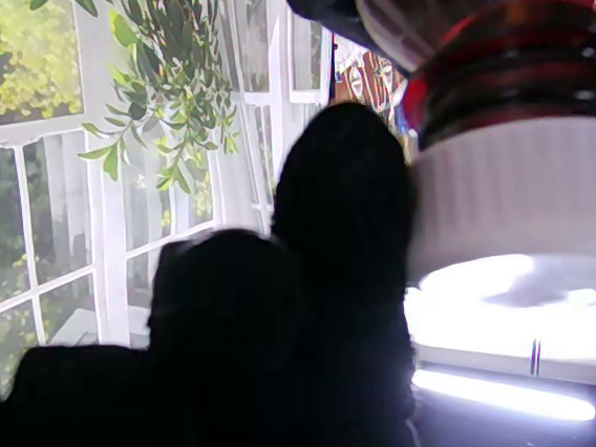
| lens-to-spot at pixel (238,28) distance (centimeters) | 101.7 |
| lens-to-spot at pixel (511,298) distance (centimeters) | 11.6 |
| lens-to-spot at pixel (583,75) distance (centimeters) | 11.4 |
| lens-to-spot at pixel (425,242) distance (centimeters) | 11.0 |
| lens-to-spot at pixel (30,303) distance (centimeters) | 58.9 |
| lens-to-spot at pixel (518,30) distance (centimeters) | 11.6 |
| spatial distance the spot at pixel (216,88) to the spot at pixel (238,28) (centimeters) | 14.7 |
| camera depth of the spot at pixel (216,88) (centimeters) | 93.7 |
